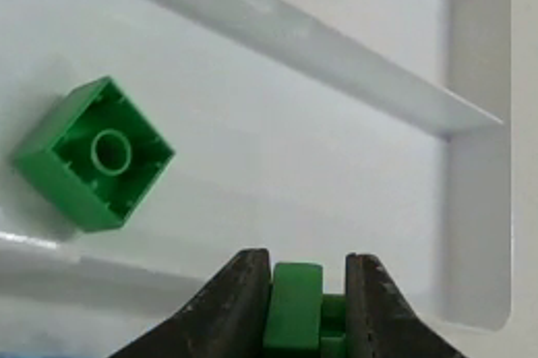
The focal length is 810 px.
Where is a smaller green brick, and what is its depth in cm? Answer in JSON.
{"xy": [94, 154], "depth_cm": 22.5}
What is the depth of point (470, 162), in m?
0.397
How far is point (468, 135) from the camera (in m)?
0.401
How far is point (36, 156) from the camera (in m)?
0.217
